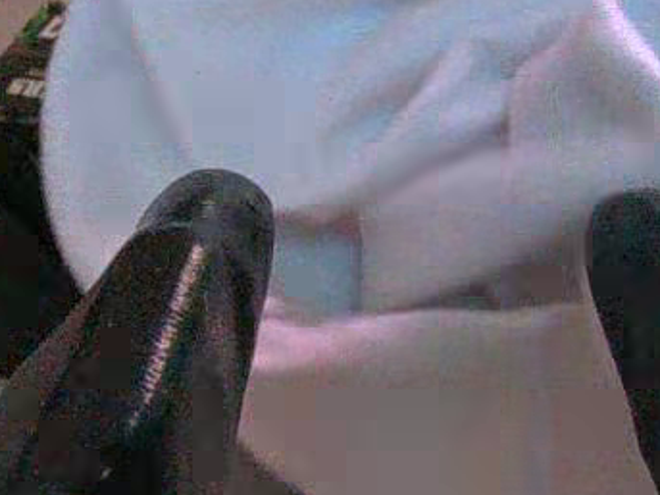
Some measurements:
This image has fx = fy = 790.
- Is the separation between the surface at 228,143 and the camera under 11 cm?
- No.
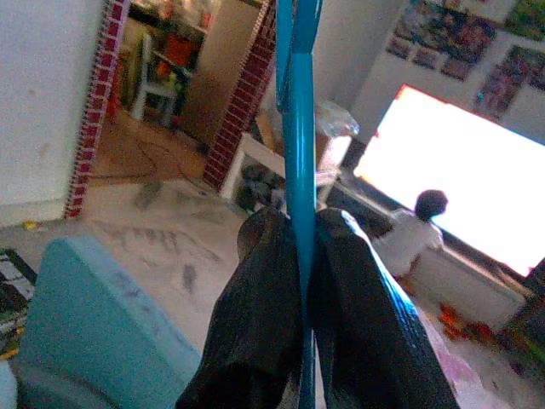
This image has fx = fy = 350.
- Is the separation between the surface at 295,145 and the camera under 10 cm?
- Yes.
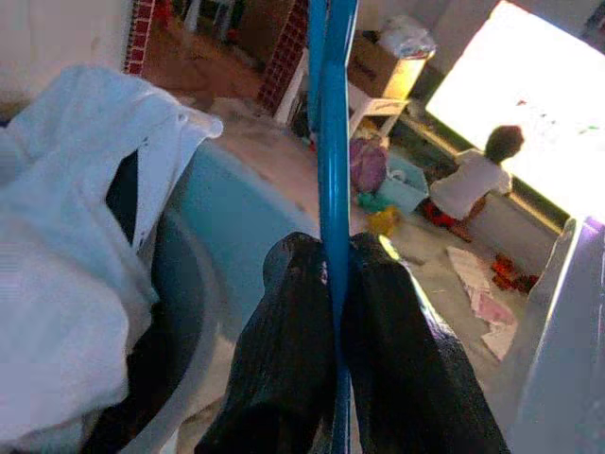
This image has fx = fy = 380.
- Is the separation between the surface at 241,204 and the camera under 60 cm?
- Yes.
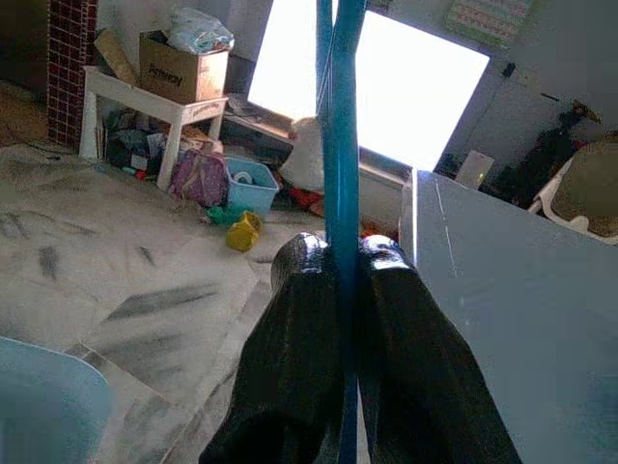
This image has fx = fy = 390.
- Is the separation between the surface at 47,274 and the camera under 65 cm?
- No.
